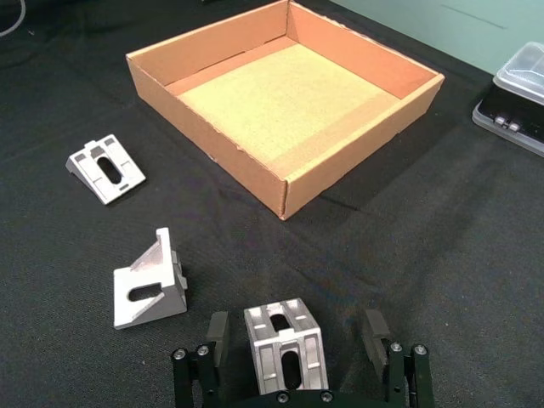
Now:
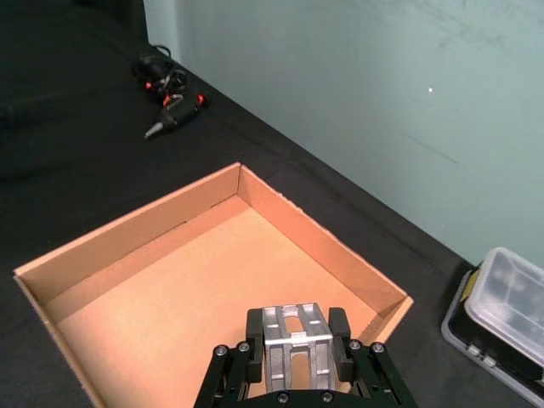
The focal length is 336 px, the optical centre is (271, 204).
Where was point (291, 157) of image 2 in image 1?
[332, 12]
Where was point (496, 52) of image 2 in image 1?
out of view
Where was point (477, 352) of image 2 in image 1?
[503, 121]
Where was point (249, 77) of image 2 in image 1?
out of view
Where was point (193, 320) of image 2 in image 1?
[258, 105]
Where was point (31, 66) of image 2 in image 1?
out of view
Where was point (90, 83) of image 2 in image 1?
out of view
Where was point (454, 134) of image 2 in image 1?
out of view
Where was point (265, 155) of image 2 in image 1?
hidden
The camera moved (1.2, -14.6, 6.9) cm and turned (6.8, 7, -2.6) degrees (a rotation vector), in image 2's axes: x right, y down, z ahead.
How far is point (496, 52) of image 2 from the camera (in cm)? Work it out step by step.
In image 1: out of view, so can't triangulate
Depth ≈ 47.5 cm
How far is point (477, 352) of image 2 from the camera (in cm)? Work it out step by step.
In image 1: (503, 121)
Lens distortion: small
With the camera's turn undone = (503, 121) rotated by (-6.8, -7, 2.6) degrees = (445, 175)
Disparity in y = 175 - 352 = -177 px
Pixels from centre = 175 - 204 = -29 px
Depth = (focal length * move down - pixels from centre * move ahead) / disparity = (336 * (-14.6) - (-29) * 6.9) / (-177) = (-4905.6 - (-200.1)) / (-177) = -4705.5 / (-177) = 26.6 cm
